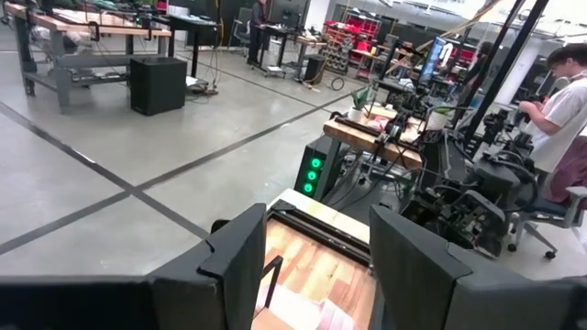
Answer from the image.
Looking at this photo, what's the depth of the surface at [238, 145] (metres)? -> 3.269 m.
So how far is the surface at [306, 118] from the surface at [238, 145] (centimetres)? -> 160.2 cm.
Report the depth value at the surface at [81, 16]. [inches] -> 114.3 in.
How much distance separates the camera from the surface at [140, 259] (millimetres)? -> 1690 mm.
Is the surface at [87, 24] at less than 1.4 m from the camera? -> No.
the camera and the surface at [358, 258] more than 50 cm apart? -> Yes.
